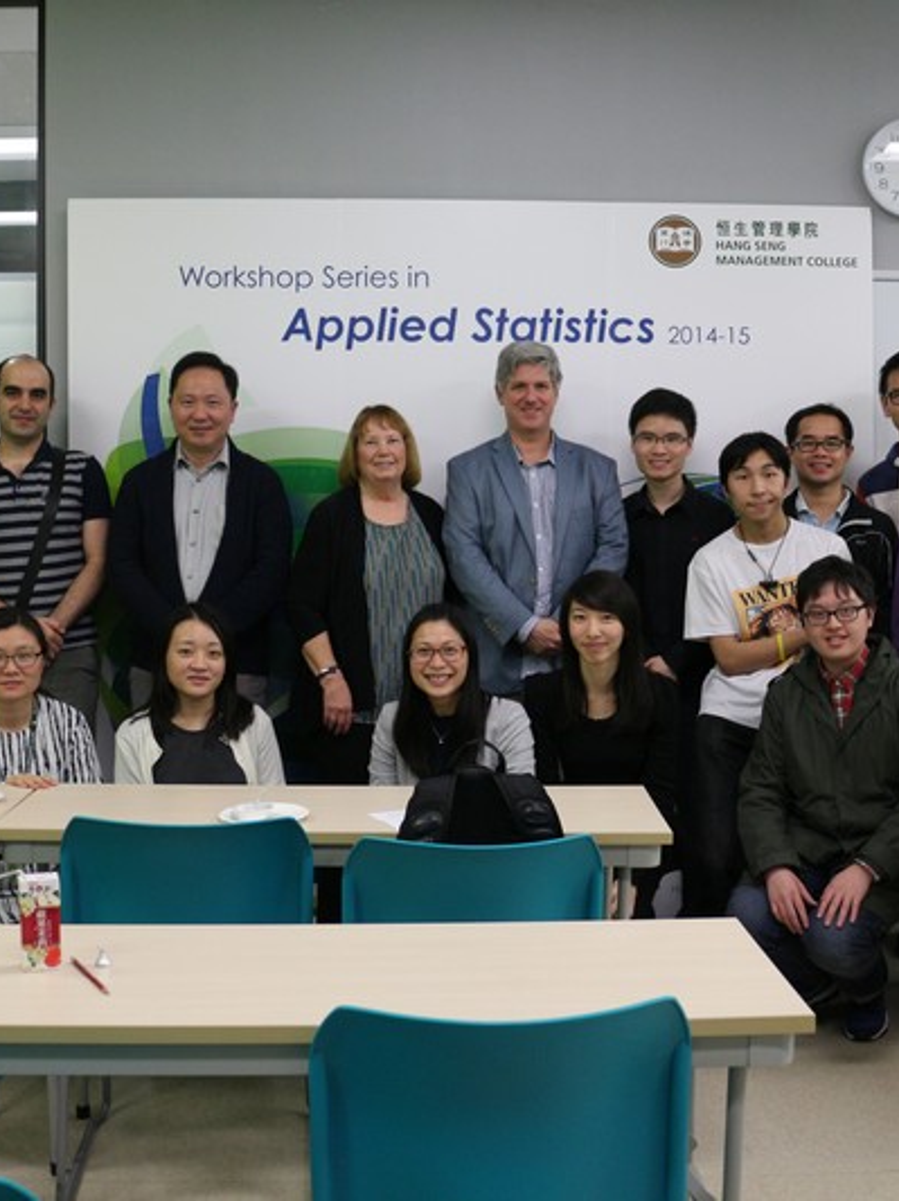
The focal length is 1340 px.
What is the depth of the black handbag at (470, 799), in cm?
265.6
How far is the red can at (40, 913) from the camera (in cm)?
199.0
